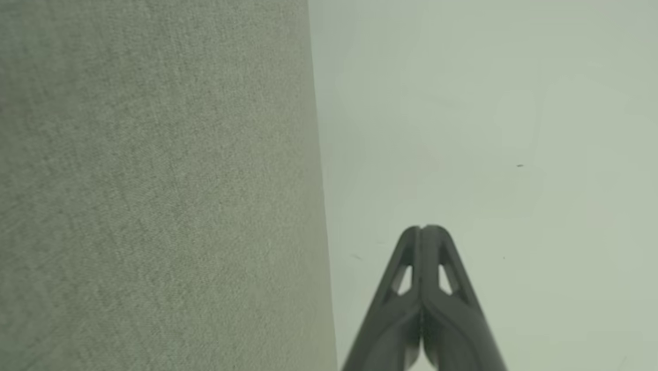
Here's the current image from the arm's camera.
Tell me how far into the scene the point at (18, 60) sits, measured from the camera. Measure in inches.
Answer: Approximately 4.7 inches
Is the point at (30, 263) more than 7.3 inches from where the picture was taken? Yes or no?
Answer: No
From where this photo was taken, how far away is the point at (639, 280) (inches)?
Answer: Approximately 22.9 inches
nearer the camera? the point at (459, 18) or the point at (436, 153)
Answer: The point at (459, 18)
If I'm looking through this camera, how far away is the point at (78, 14) (inches)?
Answer: Approximately 5.2 inches
Can you measure the point at (639, 280) to the point at (436, 153) (inches)?
Answer: Approximately 14.8 inches
How far is the point at (573, 43) from me, looking through this camera (inches)?
Answer: Approximately 18.7 inches
